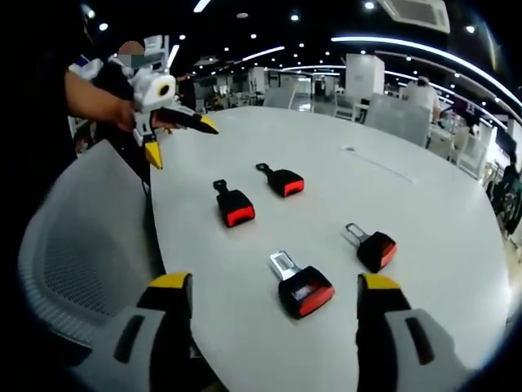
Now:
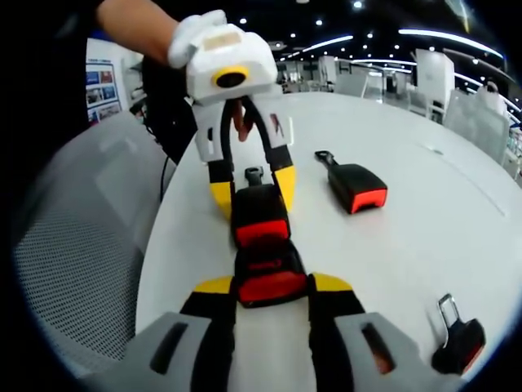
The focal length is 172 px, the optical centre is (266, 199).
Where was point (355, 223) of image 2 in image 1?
[287, 202]
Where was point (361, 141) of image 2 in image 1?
[287, 152]
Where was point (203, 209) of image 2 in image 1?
[192, 211]
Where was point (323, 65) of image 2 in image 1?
[252, 76]
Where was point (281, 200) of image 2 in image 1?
[246, 196]
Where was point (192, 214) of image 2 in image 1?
[185, 215]
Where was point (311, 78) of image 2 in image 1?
[241, 90]
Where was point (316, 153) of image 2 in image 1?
[257, 166]
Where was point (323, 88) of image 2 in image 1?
[252, 100]
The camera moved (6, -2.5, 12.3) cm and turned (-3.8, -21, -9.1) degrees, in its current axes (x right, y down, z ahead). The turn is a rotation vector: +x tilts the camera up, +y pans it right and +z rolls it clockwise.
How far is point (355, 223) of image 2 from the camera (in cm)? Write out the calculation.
Same point in image 1: (287, 202)
Lens distortion: too large to triangulate
Depth by eye ≈ 16.0 cm
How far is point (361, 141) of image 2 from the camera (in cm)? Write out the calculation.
Same point in image 1: (287, 152)
Lens distortion: too large to triangulate
Depth by eye ≈ 32.1 cm
